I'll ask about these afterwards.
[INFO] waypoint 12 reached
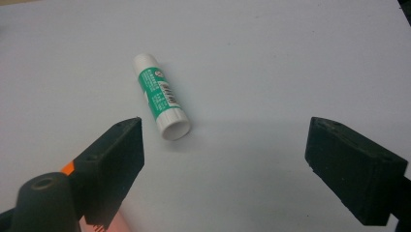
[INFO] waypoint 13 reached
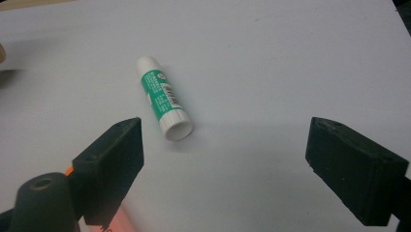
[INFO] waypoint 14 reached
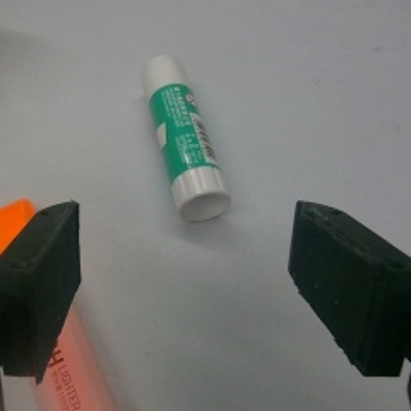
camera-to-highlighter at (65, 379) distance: 13.4 centimetres
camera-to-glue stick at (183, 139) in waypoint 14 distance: 17.6 centimetres
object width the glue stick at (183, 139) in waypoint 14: 2.3 centimetres
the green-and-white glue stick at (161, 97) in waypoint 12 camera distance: 17.6 centimetres
